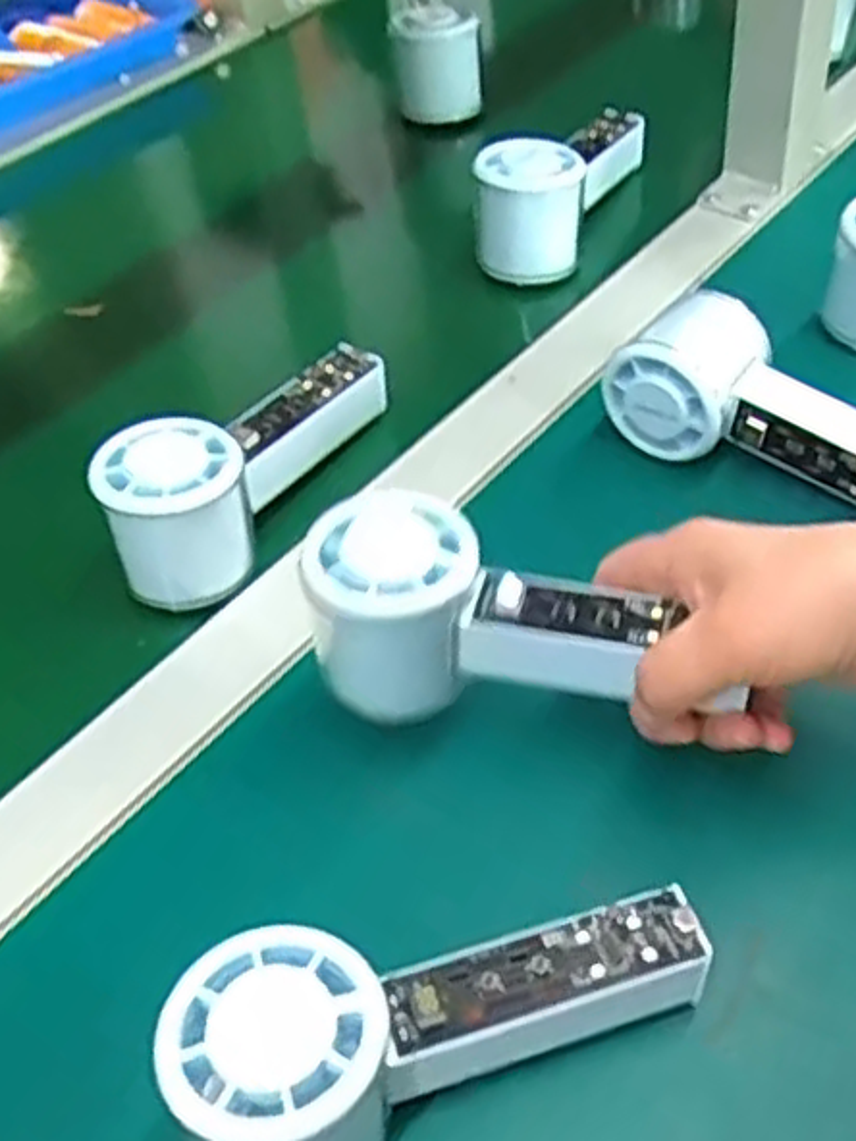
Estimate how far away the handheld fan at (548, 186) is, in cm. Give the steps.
Endpoints: (482, 269), (644, 117)
Actual size: about 12.2 cm
Size in the image = sqrt((644 - 482)^2 + (269 - 117)^2) = 222 px
Focal length: about 1160 px
Distance from the camera = focal length * actual size / size in the image = 1160 * 12.2 / 222 = 63.7 cm
